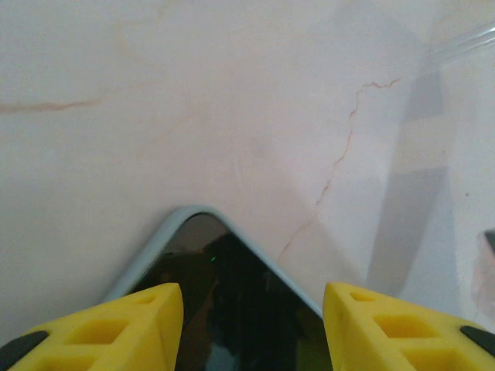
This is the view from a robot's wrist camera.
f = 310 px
fingertips to the pale grey-blue phone case at column 189, row 209 - 4.1 cm.
fingertip-to-dark-screened phone at column 232, row 301 lateral offset - Left by 0.8 cm.
